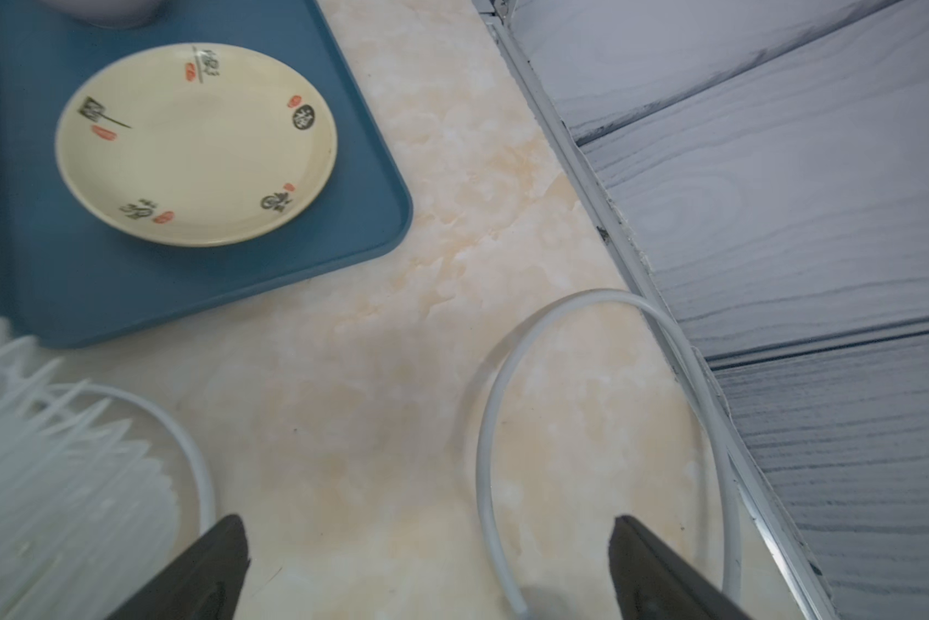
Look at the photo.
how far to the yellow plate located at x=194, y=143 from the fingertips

23.4 centimetres.

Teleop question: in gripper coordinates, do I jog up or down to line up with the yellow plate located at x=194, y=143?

Up.

